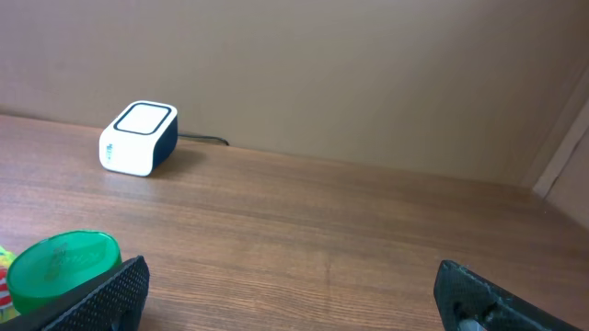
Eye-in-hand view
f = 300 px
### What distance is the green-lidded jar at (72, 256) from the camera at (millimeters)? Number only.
213

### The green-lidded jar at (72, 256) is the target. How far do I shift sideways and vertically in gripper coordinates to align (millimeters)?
left: 158, down: 78

